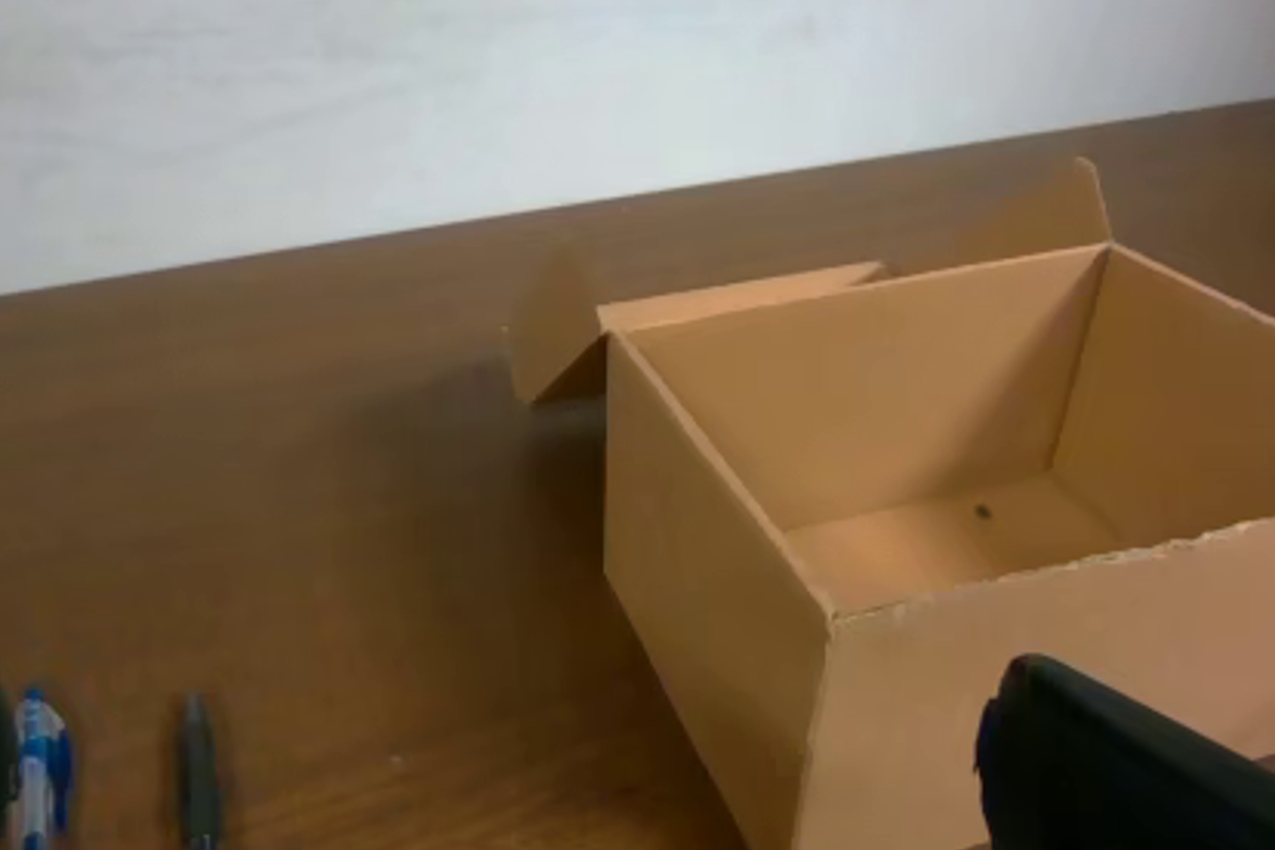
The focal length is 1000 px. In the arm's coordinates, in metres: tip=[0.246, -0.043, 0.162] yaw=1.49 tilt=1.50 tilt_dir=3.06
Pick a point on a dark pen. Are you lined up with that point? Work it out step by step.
Dark pen: at (198, 756)
Where the gripper would land if lowered straight down: below the picture
Offset right in the picture ≈ -0.101 m
Offset up in the picture ≈ 0.131 m
Picture right, in the arm's axes = (cos(yaw), sin(yaw)) = (cos(1.49), sin(1.49)) = (0.081, 0.997)
Picture up, in the arm's axes = (-sin(yaw), cos(yaw)) = (-0.997, 0.081)
Move = offset right * picture right + offset up * picture up = -0.101 * (0.081, 0.997) + 0.131 * (-0.997, 0.081) = (-0.139, -0.090) m
Goal = tip + move = (0.246, -0.043) + (-0.139, -0.090) = (0.107, -0.133) m
Distance to move = sqrt((-0.139)^2 + (-0.090)^2) = 0.166 m
Lined up (within 0.02 m)? 0.166 >= 0.02, so no
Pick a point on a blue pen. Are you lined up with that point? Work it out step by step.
Blue pen: at (41, 728)
Where the gripper would land if lowered straight down: below the picture
Offset right in the picture ≈ -0.152 m
Offset up in the picture ≈ 0.141 m
Picture right, in the arm's axes = (cos(yaw), sin(yaw)) = (cos(1.49), sin(1.49)) = (0.081, 0.997)
Picture up, in the arm's axes = (-sin(yaw), cos(yaw)) = (-0.997, 0.081)
Move = offset right * picture right + offset up * picture up = -0.152 * (0.081, 0.997) + 0.141 * (-0.997, 0.081) = (-0.153, -0.140) m
Goal = tip + move = (0.246, -0.043) + (-0.153, -0.140) = (0.093, -0.183) m
Distance to move = sqrt((-0.153)^2 + (-0.140)^2) = 0.207 m
Lined up (within 0.02 m)? 0.207 >= 0.02, so no
